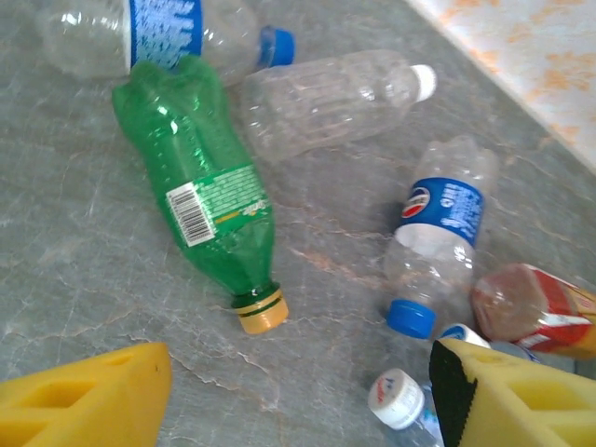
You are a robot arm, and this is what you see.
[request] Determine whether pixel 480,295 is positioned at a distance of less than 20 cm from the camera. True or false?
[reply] False
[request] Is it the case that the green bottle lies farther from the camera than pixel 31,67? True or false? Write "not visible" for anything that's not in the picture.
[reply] False
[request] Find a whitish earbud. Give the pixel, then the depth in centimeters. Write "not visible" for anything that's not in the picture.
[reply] not visible
